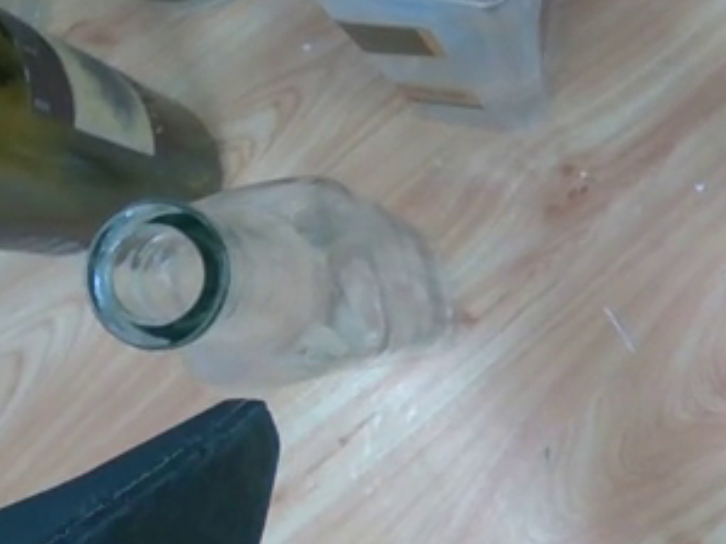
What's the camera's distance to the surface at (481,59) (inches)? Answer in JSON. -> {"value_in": 13.2}
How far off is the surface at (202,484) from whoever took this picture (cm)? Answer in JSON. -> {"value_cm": 12.8}
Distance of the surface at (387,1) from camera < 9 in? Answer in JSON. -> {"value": false}
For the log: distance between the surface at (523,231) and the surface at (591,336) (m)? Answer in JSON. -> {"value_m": 0.055}
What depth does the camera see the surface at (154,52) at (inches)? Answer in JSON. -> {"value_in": 19.5}
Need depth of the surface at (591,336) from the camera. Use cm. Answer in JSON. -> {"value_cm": 44.9}
